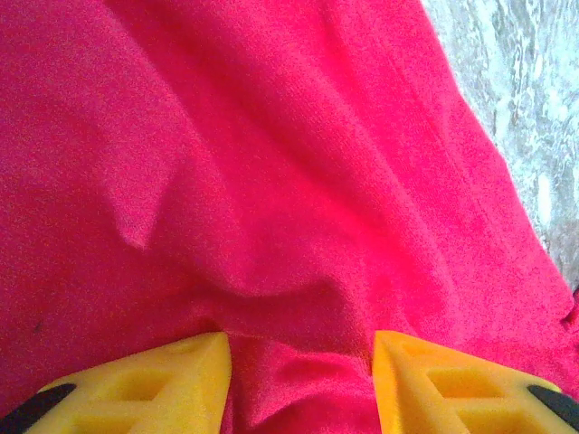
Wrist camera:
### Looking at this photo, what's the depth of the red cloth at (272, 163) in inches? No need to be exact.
4

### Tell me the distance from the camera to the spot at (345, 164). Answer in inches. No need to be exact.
4

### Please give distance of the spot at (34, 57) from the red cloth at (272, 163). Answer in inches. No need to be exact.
2

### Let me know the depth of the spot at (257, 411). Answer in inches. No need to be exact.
4

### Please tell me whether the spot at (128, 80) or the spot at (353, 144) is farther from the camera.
spot at (353, 144)

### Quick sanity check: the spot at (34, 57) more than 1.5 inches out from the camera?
Yes

